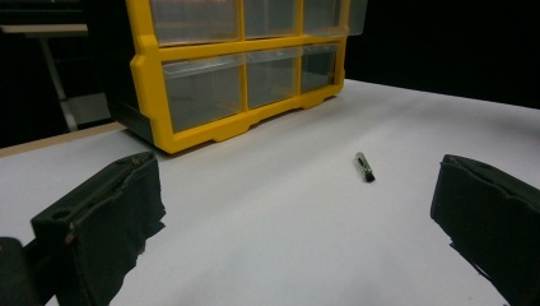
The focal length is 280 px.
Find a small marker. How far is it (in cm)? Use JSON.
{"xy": [361, 158], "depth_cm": 30.6}
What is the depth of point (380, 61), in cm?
68.2
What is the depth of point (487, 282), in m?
0.172
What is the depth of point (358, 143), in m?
0.362
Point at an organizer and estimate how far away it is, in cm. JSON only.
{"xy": [217, 64], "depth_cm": 32.8}
